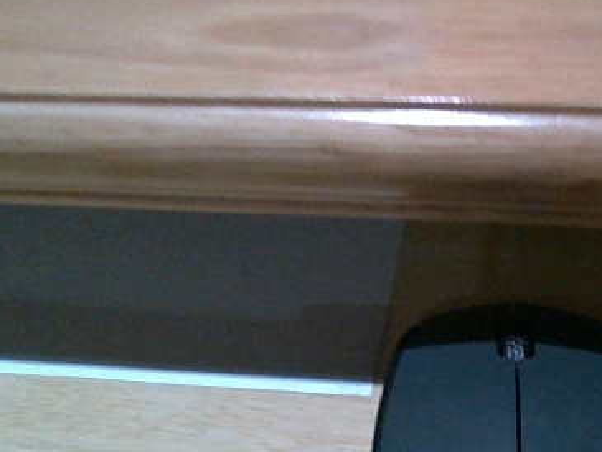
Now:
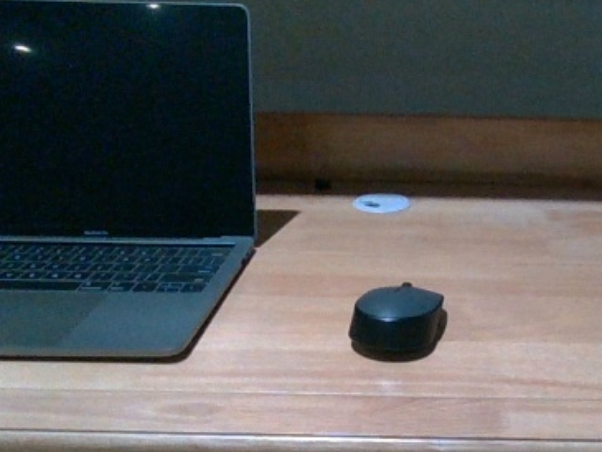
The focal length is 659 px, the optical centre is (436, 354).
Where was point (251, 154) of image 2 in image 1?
out of view
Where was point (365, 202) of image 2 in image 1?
out of view
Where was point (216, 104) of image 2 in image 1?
out of view
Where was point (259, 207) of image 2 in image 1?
out of view
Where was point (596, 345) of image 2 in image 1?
out of view
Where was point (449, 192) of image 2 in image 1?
out of view
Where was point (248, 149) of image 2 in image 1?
out of view
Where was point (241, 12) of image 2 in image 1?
out of view
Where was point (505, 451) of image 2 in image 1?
out of view
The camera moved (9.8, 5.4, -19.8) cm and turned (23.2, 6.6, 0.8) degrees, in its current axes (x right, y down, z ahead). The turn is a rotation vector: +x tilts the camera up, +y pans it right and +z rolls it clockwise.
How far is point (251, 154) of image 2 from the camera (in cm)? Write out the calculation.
Same point in image 1: out of view, so can't triangulate
Depth by eye ≈ 58.5 cm
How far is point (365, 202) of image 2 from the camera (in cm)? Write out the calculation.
Same point in image 1: out of view, so can't triangulate
Depth by eye ≈ 73.0 cm
